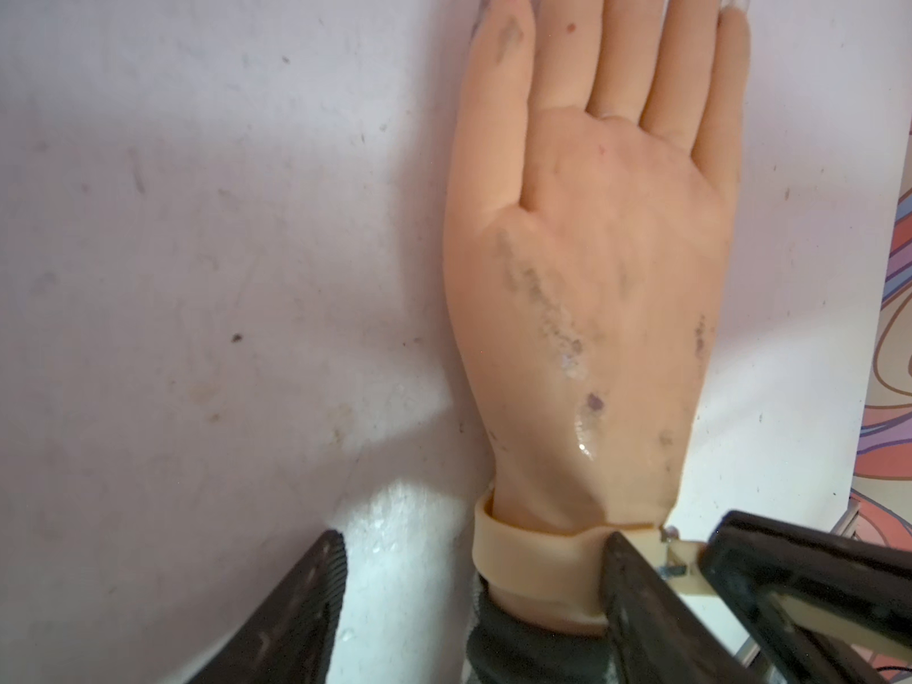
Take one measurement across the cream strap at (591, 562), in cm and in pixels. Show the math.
True size ≈ 2.2 cm
Endpoints: (580, 616), (599, 527)
Size in pixels = √((599 − 580)² + (616 − 527)²) = 91 px
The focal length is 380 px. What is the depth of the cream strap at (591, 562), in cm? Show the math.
Distance from the camera = focal length × true size ÷ size in pixels = 380 × 2.2 ÷ 91 = 9.2 cm
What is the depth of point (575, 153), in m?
0.089
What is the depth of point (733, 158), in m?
0.112
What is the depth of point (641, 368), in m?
0.098
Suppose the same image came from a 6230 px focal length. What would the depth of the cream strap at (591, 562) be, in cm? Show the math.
Distance from the camera = focal length × true size ÷ size in pixels = 6230 × 2.2 ÷ 91 = 150.6 cm
